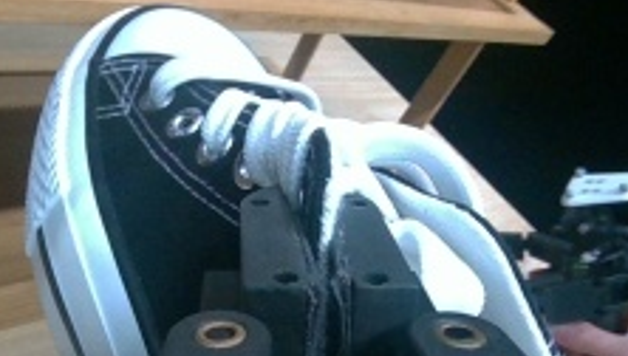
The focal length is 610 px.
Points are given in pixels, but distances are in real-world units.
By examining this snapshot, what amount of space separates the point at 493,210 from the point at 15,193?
0.463 metres

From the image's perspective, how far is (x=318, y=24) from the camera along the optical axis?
28.5cm

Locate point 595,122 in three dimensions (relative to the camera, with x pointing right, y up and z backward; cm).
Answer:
(54.1, 10.4, -126.4)

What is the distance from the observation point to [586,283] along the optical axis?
426 millimetres

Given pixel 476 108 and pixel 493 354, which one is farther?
pixel 476 108

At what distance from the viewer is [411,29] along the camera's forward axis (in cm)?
33.7

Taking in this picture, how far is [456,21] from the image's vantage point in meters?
0.371

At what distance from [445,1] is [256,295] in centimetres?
34.9

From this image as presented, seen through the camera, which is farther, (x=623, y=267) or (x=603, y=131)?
(x=603, y=131)

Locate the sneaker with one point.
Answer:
[140,162]

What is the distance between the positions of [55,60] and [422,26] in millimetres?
293

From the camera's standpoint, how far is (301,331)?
3.14 inches

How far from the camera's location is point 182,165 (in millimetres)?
141

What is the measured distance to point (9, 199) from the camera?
0.356 metres

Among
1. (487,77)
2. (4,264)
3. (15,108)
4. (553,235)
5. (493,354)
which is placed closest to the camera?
(493,354)

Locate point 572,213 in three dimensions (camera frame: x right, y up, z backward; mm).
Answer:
(184, -26, -462)

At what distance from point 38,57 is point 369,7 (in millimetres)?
281

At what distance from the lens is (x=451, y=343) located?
73 mm
